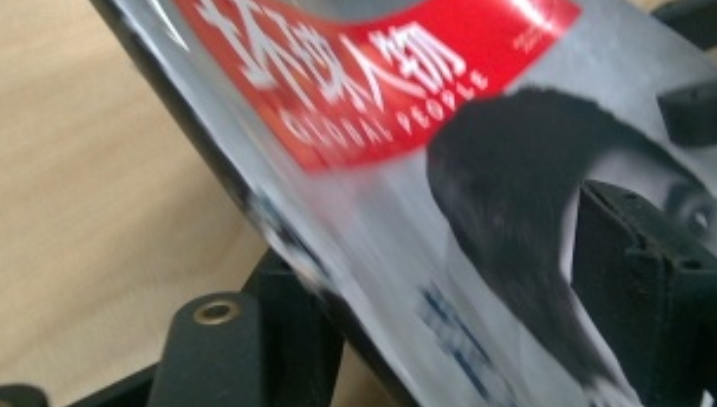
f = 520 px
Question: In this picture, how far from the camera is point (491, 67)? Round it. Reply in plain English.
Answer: Seen from the camera, point (491, 67) lies at a depth of 18 centimetres.

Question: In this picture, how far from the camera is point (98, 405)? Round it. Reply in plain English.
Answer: Seen from the camera, point (98, 405) lies at a depth of 7 centimetres.

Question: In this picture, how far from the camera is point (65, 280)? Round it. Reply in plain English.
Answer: Seen from the camera, point (65, 280) lies at a depth of 13 centimetres.

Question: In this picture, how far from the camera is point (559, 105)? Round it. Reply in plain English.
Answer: Seen from the camera, point (559, 105) lies at a depth of 18 centimetres.

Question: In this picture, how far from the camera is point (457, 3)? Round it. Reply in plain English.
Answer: Seen from the camera, point (457, 3) lies at a depth of 19 centimetres.

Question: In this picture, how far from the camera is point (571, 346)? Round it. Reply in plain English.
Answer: Seen from the camera, point (571, 346) lies at a depth of 13 centimetres.

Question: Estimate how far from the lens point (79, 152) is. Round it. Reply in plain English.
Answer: Point (79, 152) has a depth from the camera of 15 centimetres.

